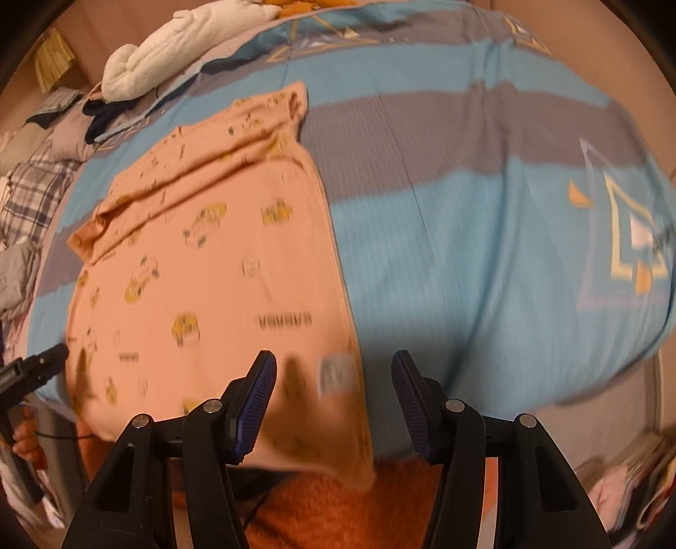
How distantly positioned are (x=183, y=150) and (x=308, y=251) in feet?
0.896

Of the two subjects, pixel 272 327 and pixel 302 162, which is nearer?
pixel 272 327

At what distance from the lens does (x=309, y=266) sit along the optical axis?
15.8 cm

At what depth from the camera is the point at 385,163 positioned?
0.185 meters

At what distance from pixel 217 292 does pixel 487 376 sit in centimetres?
17.6

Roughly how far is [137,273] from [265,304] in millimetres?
152

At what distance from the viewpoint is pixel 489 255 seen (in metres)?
0.139

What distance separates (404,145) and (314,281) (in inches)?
5.51

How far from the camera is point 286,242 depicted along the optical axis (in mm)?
169

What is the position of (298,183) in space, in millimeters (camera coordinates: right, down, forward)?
(-30, -83, 189)

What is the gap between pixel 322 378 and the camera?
134mm

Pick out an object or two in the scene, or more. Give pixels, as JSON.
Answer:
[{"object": "plaid cloth", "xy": [30, 190]}, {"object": "white towel", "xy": [178, 47]}, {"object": "orange fluffy fabric", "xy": [338, 507]}]

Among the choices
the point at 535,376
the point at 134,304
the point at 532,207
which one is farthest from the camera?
the point at 134,304

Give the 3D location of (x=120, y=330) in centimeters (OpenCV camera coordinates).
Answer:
(-19.6, 3.6, 17.4)

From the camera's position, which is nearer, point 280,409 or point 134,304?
point 280,409

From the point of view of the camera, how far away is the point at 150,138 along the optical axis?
1.131 ft

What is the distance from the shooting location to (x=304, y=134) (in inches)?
8.78

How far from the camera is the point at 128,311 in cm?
17.9
